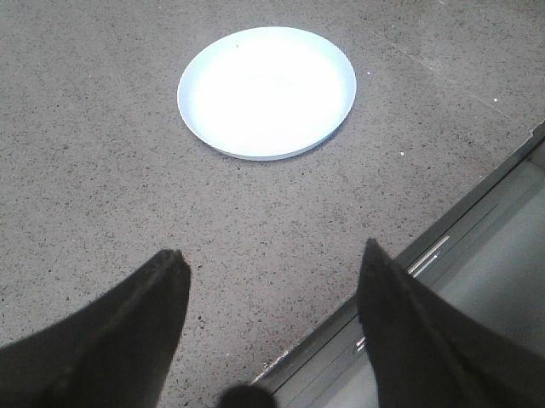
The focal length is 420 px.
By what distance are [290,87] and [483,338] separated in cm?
39.1

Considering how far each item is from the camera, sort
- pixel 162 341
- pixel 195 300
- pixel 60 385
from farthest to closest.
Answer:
pixel 195 300 > pixel 162 341 > pixel 60 385

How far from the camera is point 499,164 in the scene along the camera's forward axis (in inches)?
14.89

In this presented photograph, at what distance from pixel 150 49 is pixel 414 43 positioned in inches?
12.06

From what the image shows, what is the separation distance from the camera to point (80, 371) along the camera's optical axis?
0.07 m

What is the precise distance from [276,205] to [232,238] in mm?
49

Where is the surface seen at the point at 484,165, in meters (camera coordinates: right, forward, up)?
(0.191, 0.379, 0.018)

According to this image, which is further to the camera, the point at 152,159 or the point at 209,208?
the point at 152,159

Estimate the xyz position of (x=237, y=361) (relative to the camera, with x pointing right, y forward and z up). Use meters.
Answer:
(-0.026, 0.304, -0.128)

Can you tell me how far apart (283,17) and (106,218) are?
0.32 metres

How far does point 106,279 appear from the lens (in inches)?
13.60

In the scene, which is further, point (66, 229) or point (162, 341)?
point (66, 229)

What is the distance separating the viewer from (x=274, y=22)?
1.680 ft

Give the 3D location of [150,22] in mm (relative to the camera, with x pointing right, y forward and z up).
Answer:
(-155, 530, 205)

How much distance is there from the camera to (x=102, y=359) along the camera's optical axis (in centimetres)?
7.4

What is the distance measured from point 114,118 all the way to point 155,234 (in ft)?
0.50

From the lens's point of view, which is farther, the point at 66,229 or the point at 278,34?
the point at 278,34

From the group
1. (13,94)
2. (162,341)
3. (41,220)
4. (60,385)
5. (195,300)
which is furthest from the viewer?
(13,94)

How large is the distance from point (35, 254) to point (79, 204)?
0.06 metres

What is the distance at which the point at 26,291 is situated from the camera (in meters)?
0.34

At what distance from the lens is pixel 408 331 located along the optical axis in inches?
3.46

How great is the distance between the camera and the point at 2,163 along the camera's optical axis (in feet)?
1.38

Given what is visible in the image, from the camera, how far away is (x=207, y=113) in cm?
43.2
